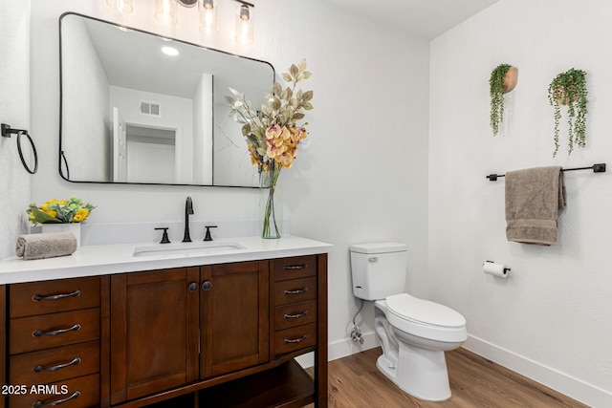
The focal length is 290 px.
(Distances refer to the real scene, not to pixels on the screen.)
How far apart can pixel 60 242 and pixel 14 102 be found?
0.61 meters

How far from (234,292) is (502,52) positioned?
2.35m

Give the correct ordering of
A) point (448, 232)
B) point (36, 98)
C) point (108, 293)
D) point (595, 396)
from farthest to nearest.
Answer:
point (448, 232) → point (595, 396) → point (36, 98) → point (108, 293)

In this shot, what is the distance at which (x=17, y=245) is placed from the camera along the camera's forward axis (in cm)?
105

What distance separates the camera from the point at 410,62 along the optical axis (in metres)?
2.47

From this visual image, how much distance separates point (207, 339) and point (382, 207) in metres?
1.60

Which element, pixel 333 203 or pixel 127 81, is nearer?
pixel 127 81

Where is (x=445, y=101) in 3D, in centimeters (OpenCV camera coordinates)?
(116, -85, 245)

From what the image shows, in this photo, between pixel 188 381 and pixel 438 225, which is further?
pixel 438 225

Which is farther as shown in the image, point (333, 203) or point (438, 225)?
point (438, 225)

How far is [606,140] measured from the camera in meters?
1.57

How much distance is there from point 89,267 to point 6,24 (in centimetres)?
99

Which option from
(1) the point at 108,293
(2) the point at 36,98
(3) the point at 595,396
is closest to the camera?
(1) the point at 108,293

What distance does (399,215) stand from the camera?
2.42 metres

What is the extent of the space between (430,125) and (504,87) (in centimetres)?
63

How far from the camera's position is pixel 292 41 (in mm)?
1945

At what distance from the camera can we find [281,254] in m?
1.35

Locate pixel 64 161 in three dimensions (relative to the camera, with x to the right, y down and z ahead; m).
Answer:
(-1.14, -0.20, 1.38)

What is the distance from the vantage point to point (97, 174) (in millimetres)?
1444

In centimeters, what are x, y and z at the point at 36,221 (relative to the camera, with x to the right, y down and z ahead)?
(-111, 7, 121)

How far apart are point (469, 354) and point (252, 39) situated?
2.66 m

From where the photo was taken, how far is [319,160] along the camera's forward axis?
204 centimetres

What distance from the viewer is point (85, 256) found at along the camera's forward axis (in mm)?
1128
